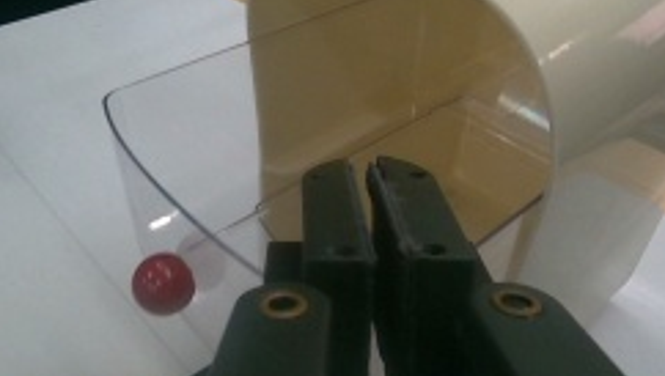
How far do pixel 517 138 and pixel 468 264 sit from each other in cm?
28.1

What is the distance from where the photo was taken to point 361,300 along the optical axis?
78 mm

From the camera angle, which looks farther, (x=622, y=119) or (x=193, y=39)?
(x=193, y=39)

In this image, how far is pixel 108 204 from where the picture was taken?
387mm

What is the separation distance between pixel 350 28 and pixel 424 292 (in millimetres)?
193

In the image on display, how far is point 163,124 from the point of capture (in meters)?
0.206

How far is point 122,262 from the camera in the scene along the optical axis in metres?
0.350

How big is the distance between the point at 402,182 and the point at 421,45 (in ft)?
0.679

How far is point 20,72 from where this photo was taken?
0.509 m

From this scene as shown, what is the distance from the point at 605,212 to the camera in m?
0.203

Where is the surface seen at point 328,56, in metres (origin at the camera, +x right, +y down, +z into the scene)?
(-0.002, -0.055, 0.250)

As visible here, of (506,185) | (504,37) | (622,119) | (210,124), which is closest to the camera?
(622,119)

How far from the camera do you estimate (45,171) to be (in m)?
0.410

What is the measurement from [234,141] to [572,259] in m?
0.131

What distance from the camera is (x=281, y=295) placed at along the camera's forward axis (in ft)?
0.238

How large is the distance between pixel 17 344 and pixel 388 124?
0.728 feet

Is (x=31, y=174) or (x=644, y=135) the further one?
(x=31, y=174)

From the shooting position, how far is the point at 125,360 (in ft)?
0.981

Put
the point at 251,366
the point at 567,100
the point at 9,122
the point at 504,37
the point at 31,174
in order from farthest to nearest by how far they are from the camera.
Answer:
the point at 9,122, the point at 31,174, the point at 504,37, the point at 567,100, the point at 251,366

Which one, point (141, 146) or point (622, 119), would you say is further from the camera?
point (141, 146)

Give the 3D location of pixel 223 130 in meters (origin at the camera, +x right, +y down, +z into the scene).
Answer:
(-0.042, -0.022, 0.230)

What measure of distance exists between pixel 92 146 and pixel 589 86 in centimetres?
37.4

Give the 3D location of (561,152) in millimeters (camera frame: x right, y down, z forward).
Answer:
(55, -9, 145)
